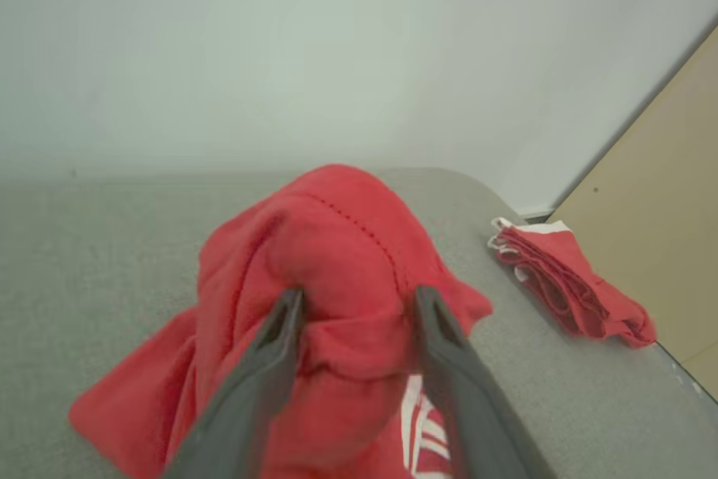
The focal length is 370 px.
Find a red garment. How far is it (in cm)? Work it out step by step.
Pixel: (595, 312)
Edge pixels: (547, 306), (590, 266)
Size in the image = √((590 - 547)² + (306 - 266)²) = 59 px
Actual size ≈ 5.4 cm
Distance = focal length × actual size / size in the image = 370 × 5.4 / 59 = 33.9 cm
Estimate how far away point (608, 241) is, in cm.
112.6
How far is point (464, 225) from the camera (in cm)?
43.1
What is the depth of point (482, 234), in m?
0.434
